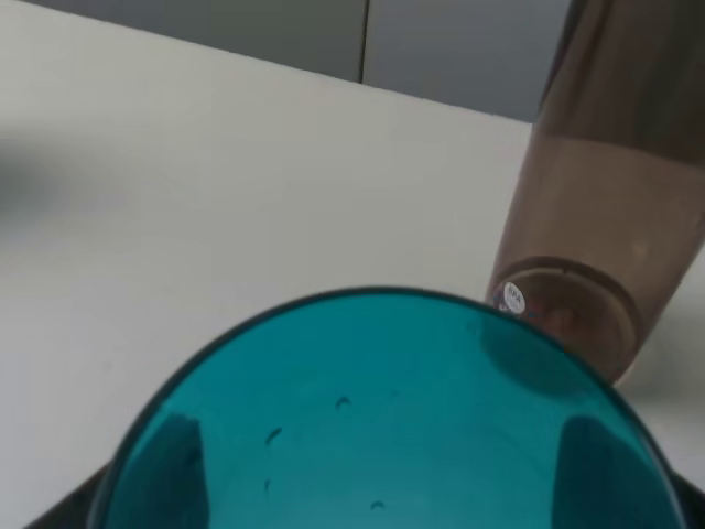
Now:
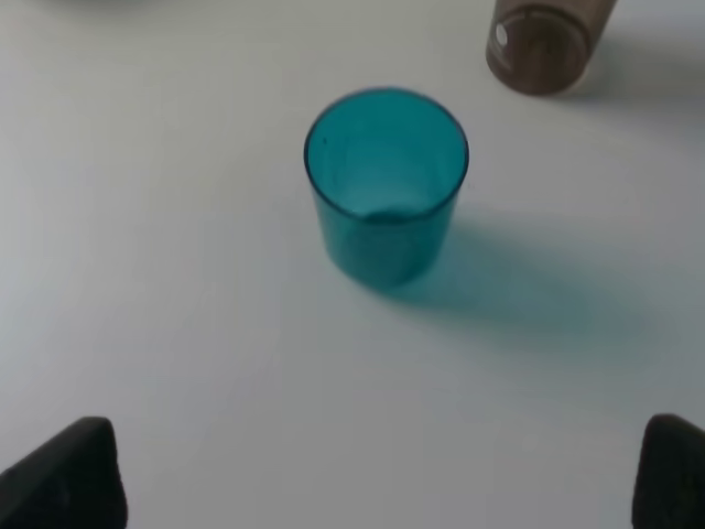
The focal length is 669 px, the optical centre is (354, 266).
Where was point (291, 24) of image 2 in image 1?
[245, 306]
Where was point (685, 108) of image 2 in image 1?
out of view
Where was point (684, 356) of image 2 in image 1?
out of view
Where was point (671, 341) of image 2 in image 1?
out of view
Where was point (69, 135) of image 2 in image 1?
out of view
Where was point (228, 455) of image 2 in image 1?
out of view
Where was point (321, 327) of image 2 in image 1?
out of view
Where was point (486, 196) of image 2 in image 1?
out of view
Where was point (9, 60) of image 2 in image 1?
out of view
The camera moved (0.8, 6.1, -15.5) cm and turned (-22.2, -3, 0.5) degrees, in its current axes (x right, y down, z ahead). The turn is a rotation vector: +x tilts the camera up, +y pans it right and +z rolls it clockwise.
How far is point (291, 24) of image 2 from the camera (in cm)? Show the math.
In image 1: (245, 306)
Lens distortion: small
Corrected for the turn = (245, 306) rotated by (22.2, 3, -0.5) degrees = (275, 40)
Shift in x = 275 - 291 = -16 px
Pixels from centre = 275 - 354 = -79 px
Depth = (focal length * move right - pixels from centre * move ahead) / shift = (669 * 0.8 - (-79) * (-15.5)) / (-16) = (535.2 - 1224.5) / (-16) = -689.3 / (-16) = 43.1 cm
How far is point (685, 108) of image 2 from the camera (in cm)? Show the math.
In image 1: out of view, so can't triangulate
Depth ≈ 41.2 cm
